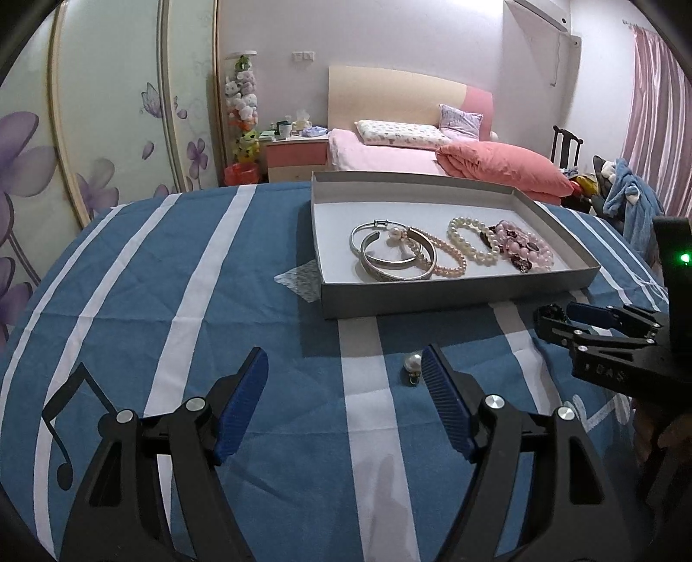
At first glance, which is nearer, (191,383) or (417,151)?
(191,383)

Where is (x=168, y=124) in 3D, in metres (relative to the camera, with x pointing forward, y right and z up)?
(0.979, -0.921, 0.811)

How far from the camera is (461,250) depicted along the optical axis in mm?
256

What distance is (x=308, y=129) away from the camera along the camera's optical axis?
1.737m

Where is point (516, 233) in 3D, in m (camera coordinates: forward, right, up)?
(0.282, 0.215, 0.059)

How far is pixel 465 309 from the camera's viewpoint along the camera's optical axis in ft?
0.647

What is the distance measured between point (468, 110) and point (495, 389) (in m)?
2.436

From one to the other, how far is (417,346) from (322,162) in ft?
6.029

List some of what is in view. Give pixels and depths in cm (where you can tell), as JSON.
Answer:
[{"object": "pink quilt", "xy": [498, 164], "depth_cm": 100.6}, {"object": "grey shallow box", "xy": [433, 298], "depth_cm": 18.3}, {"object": "nightstand", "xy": [296, 156], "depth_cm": 172.3}, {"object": "pearl earring", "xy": [413, 365], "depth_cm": 15.4}, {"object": "cloth", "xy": [173, 281], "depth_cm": 20.5}, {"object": "flowered wardrobe", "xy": [108, 108]}]

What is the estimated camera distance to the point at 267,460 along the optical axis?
0.112m

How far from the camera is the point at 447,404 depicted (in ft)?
0.261

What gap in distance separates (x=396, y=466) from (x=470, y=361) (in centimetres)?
8.8

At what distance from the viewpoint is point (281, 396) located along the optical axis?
0.141m

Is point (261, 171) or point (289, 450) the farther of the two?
point (261, 171)

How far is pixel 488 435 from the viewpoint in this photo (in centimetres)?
5.8

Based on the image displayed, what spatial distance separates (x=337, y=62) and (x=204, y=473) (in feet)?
7.448

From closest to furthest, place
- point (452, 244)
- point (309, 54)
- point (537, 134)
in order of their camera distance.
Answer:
point (452, 244) < point (309, 54) < point (537, 134)

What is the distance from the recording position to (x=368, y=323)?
0.608 feet
